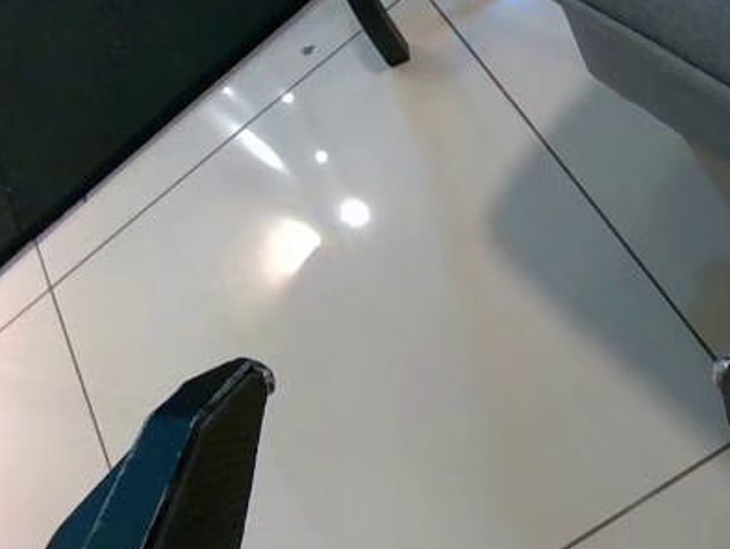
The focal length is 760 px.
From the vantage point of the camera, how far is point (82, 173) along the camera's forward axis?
3.333 ft

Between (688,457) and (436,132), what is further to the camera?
(436,132)

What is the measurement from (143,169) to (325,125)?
0.271 meters

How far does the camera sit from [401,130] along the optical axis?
0.828 m

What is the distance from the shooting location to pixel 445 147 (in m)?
0.795

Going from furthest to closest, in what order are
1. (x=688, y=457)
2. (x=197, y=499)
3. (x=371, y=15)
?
(x=371, y=15), (x=688, y=457), (x=197, y=499)

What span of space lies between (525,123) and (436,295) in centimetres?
19.7

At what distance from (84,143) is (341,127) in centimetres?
37.8

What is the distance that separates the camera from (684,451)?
58.1 centimetres

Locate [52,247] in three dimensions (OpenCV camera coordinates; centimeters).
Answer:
(-41.4, -3.5, 106.1)

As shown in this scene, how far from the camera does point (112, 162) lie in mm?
1001

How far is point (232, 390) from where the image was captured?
98 mm

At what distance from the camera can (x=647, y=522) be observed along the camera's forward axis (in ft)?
1.930

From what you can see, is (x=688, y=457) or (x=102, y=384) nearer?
(x=688, y=457)

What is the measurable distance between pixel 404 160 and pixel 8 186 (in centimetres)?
60.4

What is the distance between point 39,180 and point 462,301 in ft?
2.093

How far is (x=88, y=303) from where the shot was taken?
3.217 feet

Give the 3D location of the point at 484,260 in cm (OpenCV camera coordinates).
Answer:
(11.7, -1.4, 73.3)

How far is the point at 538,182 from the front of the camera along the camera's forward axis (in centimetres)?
73.4

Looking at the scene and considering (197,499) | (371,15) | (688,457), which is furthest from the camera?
(371,15)

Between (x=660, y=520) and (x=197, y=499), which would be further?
(x=660, y=520)

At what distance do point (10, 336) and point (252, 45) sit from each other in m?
0.475

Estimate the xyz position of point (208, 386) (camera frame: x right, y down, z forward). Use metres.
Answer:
(-0.020, 0.015, 0.100)
